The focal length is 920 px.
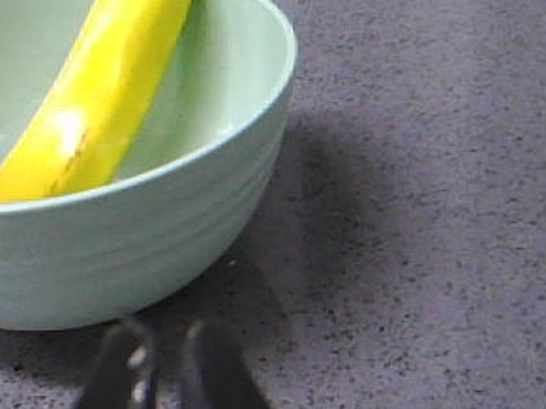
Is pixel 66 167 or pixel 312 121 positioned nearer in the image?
pixel 66 167

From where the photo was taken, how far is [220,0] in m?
0.398

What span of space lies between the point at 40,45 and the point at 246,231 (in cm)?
13.3

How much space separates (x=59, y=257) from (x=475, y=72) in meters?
0.303

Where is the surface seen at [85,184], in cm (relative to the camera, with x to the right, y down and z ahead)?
(-7.7, -0.8, 37.2)

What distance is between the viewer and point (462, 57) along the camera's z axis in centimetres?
52.8

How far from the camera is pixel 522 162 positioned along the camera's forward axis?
0.441m

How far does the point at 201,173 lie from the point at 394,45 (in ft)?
0.931

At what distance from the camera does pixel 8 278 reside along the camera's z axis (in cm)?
28.6

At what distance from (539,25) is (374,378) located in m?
0.297

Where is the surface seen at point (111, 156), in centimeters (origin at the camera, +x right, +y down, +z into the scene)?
(-6.7, -2.0, 38.0)

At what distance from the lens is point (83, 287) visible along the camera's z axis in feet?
0.975

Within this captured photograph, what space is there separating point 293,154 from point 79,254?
0.190 meters

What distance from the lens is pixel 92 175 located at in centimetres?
37.3

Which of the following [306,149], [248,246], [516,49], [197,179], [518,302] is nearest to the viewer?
[197,179]

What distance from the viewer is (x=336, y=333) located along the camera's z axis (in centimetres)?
35.5

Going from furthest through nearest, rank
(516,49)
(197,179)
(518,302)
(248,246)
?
(516,49) → (248,246) → (518,302) → (197,179)

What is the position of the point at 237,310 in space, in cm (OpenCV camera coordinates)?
(-1.4, 4.2, 36.6)

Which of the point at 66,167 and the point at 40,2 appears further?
the point at 40,2

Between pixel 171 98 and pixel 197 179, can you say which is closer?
pixel 197 179

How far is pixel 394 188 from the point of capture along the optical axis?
42.9 cm

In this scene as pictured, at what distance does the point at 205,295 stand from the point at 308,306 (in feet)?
0.136

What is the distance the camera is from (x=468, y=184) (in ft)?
1.407
